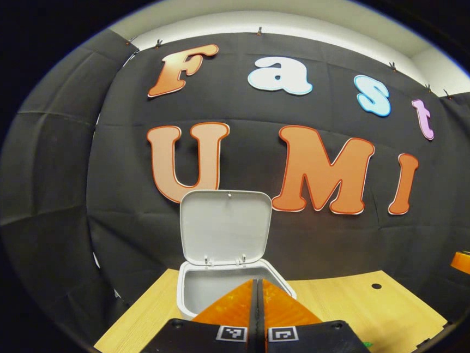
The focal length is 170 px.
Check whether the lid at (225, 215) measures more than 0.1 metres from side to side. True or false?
true
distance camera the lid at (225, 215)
386 millimetres
